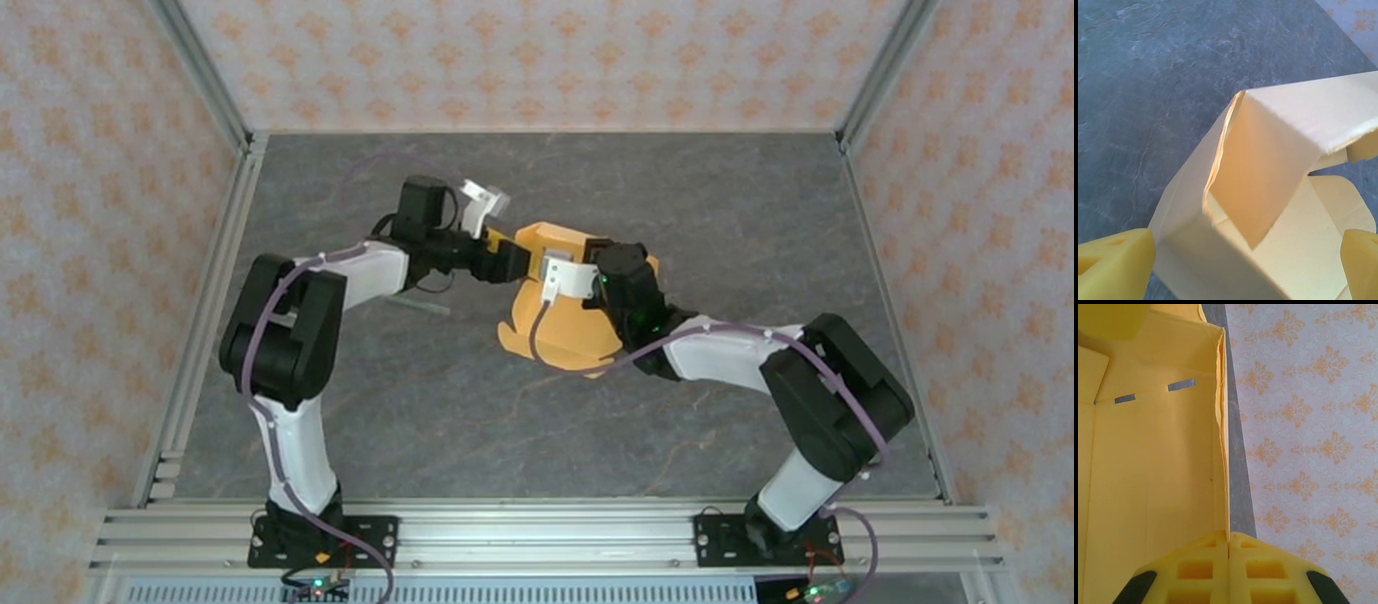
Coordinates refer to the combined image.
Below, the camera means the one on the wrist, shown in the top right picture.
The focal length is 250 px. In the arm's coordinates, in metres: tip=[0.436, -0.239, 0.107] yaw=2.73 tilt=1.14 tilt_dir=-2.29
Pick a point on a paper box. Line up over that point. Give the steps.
Paper box: pixel (1266, 179)
Where the gripper would land: (1247, 240)
Offset right in the image ≈ -0.007 m (measured in the arm's xy plane; from this camera angle, the point appears right of the landing spot)
Offset up in the image ≈ 0.013 m
Image right, in the arm's axes = (cos(yaw), sin(yaw)) = (cos(2.73), sin(2.73)) = (-0.916, 0.400)
Image up, in the arm's axes = (-sin(yaw), cos(yaw)) = (-0.400, -0.916)
Move = offset right × image right + offset up × image up = -0.007 × (-0.916, 0.400) + 0.013 × (-0.400, -0.916) = (0.001, -0.015) m
Target = tip + move = (0.436, -0.239) + (0.001, -0.015) = (0.437, -0.254) m
Length of the move = √(0.001² + (-0.015)²) = 0.015 m
Lined up before moving (within 0.02 m)? 0.015 < 0.02, so yes
